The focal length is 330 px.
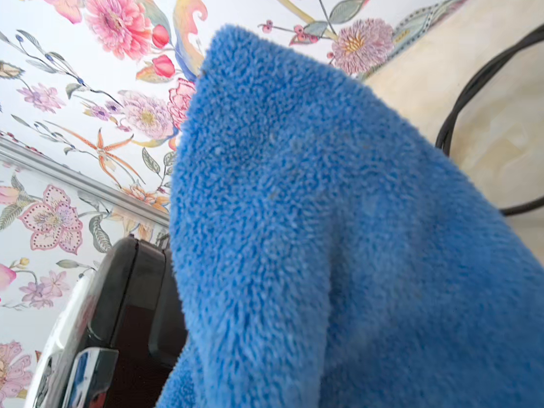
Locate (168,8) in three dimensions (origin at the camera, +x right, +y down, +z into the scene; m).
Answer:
(-0.153, -0.268, 0.490)

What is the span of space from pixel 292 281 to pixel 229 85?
0.05 meters

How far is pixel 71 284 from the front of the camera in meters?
0.80

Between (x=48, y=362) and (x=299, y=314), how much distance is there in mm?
430

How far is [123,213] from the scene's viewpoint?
3.102 feet

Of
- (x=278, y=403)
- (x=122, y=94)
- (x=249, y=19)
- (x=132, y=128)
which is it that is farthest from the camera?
(x=132, y=128)

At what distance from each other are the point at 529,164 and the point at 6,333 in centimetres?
94.5

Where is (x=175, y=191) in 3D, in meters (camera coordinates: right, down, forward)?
(-0.024, -0.003, 0.080)

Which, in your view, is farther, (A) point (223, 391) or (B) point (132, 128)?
(B) point (132, 128)

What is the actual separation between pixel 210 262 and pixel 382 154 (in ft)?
0.16

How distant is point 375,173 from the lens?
0.08 m

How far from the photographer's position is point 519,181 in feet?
0.91

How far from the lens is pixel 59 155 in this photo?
32.51 inches

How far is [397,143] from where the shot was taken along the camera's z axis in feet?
0.27

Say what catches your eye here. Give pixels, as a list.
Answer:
- blue microfibre cloth [335,250]

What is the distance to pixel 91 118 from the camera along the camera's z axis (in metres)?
0.70

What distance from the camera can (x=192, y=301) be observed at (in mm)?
71

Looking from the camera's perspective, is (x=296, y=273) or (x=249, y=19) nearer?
(x=296, y=273)
